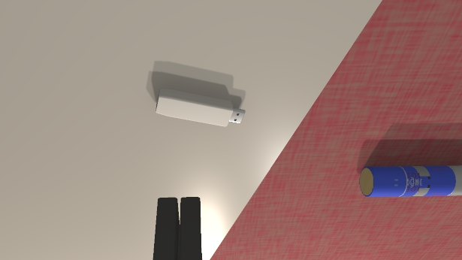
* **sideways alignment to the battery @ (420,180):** Right: 5 inches.
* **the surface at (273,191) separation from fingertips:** 5 inches.
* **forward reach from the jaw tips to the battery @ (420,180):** 2 inches.
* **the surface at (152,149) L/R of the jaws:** Left.
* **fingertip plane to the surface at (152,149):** 3 inches.
